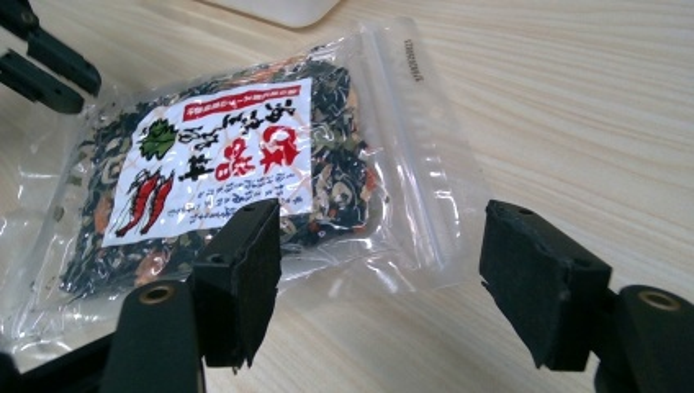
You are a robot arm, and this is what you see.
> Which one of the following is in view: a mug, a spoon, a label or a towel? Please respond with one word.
Label
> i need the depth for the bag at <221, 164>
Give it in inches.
7.8 in
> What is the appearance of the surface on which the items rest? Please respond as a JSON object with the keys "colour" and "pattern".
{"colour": "light beige", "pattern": "wood grain"}
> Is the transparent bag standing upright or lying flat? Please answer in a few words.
Lying flat
